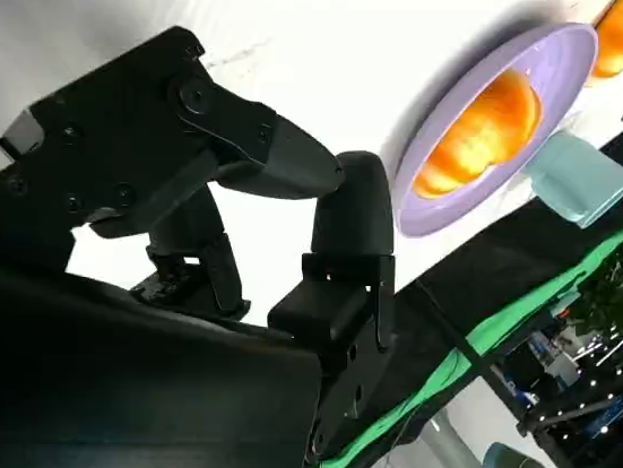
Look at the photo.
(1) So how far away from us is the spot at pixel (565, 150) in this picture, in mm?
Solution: 481 mm
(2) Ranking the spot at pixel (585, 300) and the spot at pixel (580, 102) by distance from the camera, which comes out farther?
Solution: the spot at pixel (585, 300)
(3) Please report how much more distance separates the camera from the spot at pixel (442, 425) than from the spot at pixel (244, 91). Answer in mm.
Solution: 1390 mm
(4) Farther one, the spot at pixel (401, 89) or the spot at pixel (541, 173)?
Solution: the spot at pixel (541, 173)
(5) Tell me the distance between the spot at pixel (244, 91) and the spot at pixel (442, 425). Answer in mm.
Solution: 1671 mm
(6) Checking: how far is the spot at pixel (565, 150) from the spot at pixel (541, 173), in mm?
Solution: 35 mm
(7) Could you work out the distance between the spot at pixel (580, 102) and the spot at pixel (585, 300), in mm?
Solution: 3893 mm
